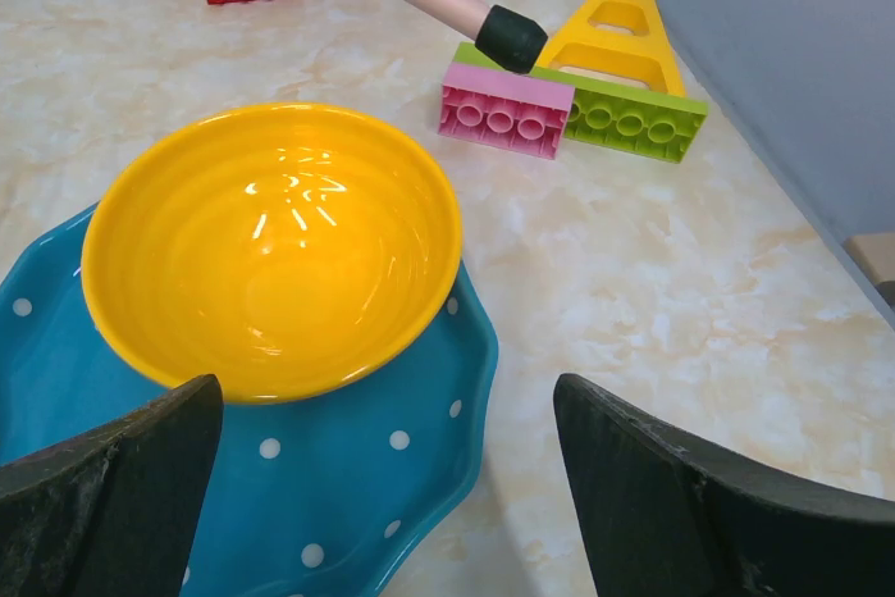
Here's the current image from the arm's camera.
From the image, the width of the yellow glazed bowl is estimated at 0.123 m.
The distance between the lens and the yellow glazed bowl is 0.231 m.
